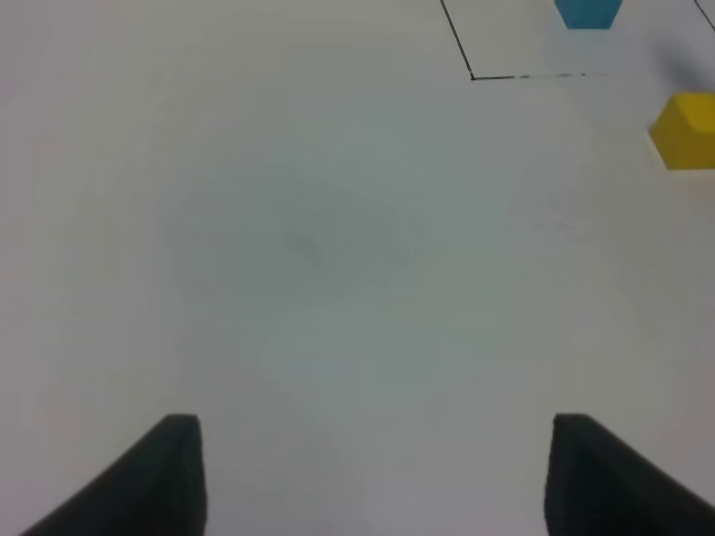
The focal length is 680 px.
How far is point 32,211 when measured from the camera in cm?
40.9

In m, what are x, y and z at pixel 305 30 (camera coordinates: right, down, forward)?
(-0.046, -0.191, 0.539)

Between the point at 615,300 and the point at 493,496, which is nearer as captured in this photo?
the point at 493,496

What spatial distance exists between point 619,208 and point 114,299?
1.080 feet

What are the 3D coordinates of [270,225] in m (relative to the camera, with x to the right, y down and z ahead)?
(-0.058, -0.030, 0.423)

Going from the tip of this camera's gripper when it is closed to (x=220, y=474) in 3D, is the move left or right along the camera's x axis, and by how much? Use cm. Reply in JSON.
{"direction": "left", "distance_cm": 7.3}

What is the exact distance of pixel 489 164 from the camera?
1.558ft

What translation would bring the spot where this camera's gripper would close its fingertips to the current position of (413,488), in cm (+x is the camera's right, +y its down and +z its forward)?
(2.2, 7.7, 21.4)

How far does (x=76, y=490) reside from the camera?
0.319 metres

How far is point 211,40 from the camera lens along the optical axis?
0.519 m

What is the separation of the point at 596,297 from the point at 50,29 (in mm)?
431

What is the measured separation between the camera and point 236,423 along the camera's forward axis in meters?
0.347

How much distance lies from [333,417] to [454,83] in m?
0.290

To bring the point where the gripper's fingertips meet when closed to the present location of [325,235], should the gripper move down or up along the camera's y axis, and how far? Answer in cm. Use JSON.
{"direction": "up", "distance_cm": 5.3}

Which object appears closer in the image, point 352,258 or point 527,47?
point 352,258

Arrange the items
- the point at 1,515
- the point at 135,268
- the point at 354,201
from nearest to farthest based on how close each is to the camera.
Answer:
the point at 1,515
the point at 135,268
the point at 354,201

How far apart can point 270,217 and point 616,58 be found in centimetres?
32.8

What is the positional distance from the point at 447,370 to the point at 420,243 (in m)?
0.089

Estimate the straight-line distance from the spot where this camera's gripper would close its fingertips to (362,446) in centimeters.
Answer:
23.1

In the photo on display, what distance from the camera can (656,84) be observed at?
1.794ft

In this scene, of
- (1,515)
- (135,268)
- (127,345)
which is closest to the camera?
(1,515)

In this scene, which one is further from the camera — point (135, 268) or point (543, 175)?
point (543, 175)

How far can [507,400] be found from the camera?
1.219 feet

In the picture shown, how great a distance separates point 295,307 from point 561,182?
211 millimetres

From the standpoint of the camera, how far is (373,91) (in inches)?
19.94

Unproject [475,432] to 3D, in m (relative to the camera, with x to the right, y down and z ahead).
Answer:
(0.059, 0.085, 0.359)

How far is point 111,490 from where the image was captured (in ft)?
0.302
